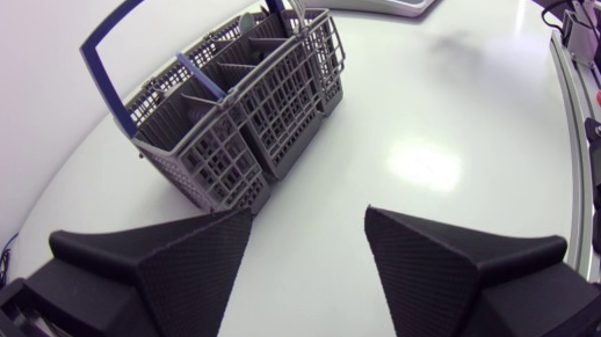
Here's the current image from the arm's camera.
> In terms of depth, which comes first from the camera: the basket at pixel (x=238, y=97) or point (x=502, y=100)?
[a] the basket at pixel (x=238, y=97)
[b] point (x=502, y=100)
a
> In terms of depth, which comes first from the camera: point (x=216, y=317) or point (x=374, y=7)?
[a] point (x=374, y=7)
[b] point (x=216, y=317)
b
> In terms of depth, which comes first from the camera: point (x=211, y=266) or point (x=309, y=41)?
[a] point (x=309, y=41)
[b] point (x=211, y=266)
b
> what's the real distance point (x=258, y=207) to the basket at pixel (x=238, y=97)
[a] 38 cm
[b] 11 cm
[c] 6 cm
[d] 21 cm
b
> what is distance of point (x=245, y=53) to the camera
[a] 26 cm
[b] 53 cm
a
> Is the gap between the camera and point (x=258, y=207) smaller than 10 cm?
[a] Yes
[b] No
b
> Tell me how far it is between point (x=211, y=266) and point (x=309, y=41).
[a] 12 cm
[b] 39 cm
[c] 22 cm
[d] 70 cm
c
